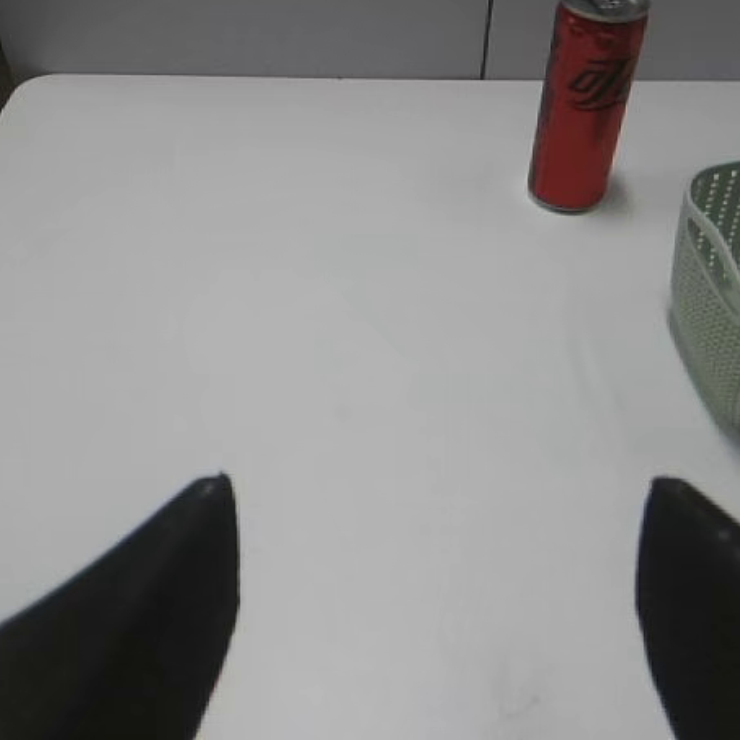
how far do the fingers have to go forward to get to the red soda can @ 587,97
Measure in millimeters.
416 millimeters.
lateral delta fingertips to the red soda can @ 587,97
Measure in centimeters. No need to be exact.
Right: 10 centimeters.
